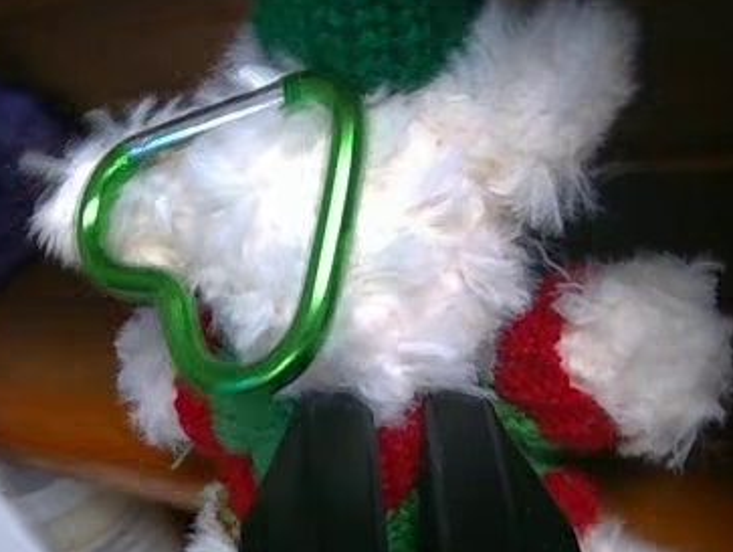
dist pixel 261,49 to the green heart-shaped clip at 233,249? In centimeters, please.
about 2.6cm
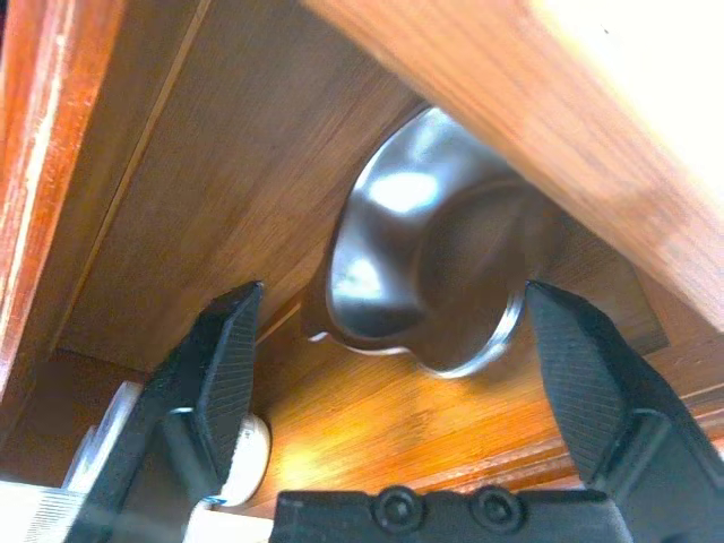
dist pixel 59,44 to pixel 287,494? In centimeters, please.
about 9.0cm
